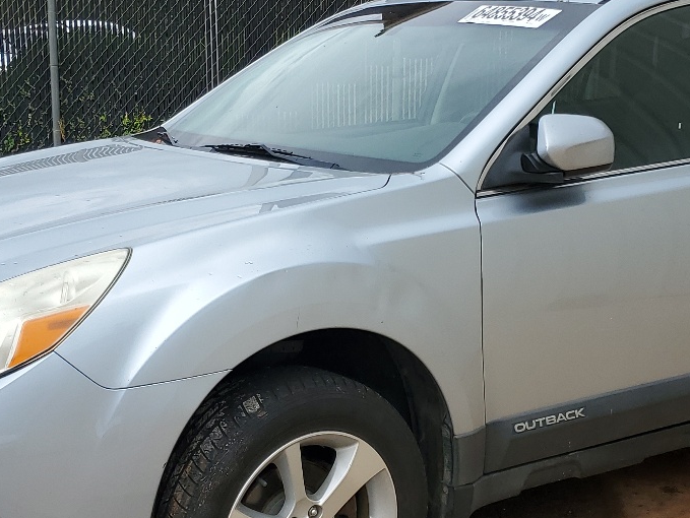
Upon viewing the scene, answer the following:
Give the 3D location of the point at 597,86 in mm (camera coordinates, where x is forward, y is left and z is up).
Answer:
(3335, -695, 473)

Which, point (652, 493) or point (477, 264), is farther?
point (652, 493)

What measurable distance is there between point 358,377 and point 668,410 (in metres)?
0.97

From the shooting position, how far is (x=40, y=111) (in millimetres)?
10519

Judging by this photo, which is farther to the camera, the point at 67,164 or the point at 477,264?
the point at 67,164

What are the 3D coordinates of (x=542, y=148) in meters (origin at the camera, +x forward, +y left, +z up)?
(3.00, -0.49, 0.27)

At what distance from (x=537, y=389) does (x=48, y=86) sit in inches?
319

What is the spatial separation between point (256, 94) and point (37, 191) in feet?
3.35

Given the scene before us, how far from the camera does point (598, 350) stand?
10.7 ft

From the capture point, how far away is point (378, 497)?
2.94 metres

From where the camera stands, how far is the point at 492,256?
305 cm

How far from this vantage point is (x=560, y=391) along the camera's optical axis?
10.6ft

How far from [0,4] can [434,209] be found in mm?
8296

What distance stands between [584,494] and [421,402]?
1.26 m

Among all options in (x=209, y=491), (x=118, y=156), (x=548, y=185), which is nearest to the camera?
(x=209, y=491)

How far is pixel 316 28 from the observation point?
14.6 ft

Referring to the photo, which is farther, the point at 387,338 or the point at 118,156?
the point at 118,156

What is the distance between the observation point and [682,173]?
3427 millimetres

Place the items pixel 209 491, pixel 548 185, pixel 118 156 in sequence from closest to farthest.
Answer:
1. pixel 209 491
2. pixel 548 185
3. pixel 118 156

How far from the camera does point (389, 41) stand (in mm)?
3874

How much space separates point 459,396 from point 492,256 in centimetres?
36

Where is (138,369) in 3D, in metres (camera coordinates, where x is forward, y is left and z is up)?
(2.54, 0.43, -0.23)

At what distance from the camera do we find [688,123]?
3505 millimetres
